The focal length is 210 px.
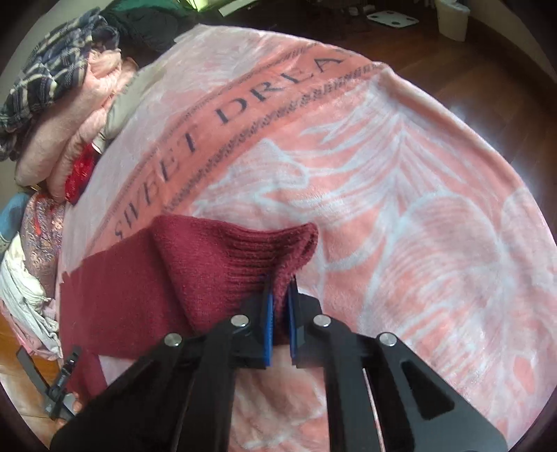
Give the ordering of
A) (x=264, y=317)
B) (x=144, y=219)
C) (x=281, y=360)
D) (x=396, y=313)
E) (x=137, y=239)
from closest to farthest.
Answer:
(x=264, y=317) < (x=396, y=313) < (x=281, y=360) < (x=137, y=239) < (x=144, y=219)

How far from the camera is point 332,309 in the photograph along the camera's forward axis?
0.121m

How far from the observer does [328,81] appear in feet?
0.567

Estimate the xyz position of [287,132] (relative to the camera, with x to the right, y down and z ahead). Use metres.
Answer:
(0.007, -0.082, 0.168)

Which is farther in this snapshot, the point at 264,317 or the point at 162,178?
the point at 162,178

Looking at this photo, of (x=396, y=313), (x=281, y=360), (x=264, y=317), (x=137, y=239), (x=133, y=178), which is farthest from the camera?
(x=133, y=178)

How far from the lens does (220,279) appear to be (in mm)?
131

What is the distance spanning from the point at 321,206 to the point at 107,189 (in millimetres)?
387

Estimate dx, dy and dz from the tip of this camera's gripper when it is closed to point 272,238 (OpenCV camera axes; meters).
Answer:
(-0.005, -0.031, 0.004)

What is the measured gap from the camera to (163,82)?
13.72 inches

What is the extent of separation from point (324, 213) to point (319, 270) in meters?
0.037

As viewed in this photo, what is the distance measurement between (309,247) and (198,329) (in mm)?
87

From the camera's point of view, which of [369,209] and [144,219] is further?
[144,219]

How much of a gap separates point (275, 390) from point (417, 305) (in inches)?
4.32

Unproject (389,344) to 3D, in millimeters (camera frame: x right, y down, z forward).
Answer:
(39, 41, 61)

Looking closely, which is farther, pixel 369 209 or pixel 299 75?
pixel 299 75

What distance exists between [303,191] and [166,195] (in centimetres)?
15.2

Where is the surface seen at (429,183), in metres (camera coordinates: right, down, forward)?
(0.100, -0.031, 0.115)

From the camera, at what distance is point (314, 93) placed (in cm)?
17.3

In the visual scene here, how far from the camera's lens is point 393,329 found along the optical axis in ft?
0.339

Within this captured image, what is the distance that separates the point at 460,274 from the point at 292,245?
0.109m

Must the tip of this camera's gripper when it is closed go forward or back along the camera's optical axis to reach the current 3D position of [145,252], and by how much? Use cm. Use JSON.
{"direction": "forward", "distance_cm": 3.1}

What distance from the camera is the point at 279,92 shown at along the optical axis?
7.49 inches

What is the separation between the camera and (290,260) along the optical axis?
0.121 m

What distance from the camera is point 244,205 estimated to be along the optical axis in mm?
161

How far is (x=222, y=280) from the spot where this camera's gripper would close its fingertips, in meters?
0.037

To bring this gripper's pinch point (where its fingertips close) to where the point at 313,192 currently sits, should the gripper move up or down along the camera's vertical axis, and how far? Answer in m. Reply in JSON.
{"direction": "up", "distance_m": 0.062}
